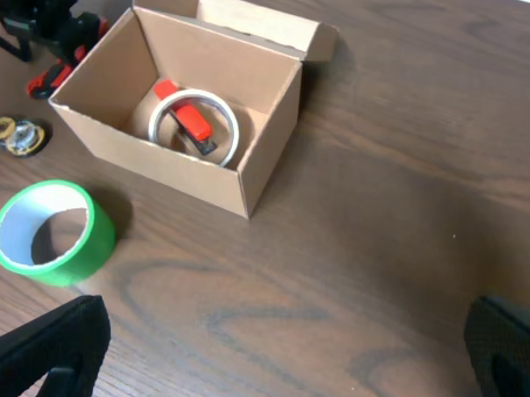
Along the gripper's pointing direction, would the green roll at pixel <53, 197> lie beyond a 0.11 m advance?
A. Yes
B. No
A. Yes
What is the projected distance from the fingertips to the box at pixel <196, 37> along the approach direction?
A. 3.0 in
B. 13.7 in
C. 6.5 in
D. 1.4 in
B. 13.7 in
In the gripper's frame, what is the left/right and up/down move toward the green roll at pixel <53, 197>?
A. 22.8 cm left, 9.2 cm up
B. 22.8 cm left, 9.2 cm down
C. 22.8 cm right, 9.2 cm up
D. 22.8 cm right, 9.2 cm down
B. 22.8 cm left, 9.2 cm down
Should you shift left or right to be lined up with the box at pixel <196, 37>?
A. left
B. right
A. left
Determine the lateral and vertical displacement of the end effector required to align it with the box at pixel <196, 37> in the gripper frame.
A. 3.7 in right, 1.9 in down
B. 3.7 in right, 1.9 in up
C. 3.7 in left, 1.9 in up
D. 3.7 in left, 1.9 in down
C. 3.7 in left, 1.9 in up
